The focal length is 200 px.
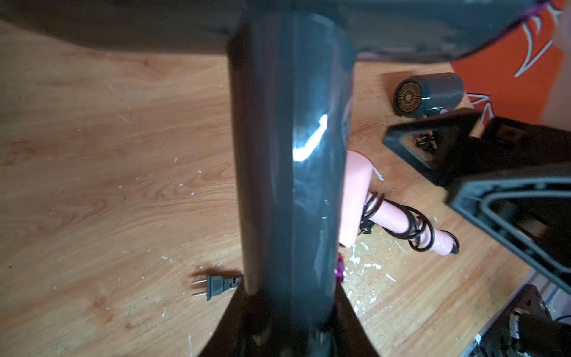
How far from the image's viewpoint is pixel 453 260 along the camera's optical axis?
0.849ft

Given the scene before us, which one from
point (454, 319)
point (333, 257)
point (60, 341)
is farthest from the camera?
point (454, 319)

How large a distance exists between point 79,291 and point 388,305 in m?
0.307

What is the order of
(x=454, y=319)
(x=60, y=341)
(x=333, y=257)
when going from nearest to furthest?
(x=333, y=257) → (x=60, y=341) → (x=454, y=319)

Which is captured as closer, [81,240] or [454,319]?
[81,240]

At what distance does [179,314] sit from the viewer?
0.618 ft

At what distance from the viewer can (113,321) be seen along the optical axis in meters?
0.180

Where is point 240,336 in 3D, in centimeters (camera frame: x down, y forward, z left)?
(4.8, 6.3, 1.5)

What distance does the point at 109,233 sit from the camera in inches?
7.24

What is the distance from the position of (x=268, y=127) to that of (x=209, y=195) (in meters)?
0.170

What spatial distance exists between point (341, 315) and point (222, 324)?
0.126 feet

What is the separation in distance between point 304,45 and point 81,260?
25.4 cm

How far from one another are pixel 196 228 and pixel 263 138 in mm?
178

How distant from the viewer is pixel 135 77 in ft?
0.637

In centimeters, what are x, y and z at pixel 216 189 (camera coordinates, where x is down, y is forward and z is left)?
(1.5, 19.9, 7.2)

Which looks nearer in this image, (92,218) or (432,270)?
(92,218)

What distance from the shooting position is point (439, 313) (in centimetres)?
24.2

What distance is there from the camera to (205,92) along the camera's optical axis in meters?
0.203

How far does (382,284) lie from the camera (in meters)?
0.228

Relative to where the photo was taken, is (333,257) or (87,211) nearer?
(333,257)

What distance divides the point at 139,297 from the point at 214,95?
0.192m

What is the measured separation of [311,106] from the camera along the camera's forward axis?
1.85 inches

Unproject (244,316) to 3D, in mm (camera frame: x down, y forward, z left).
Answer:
(46, 68, 15)
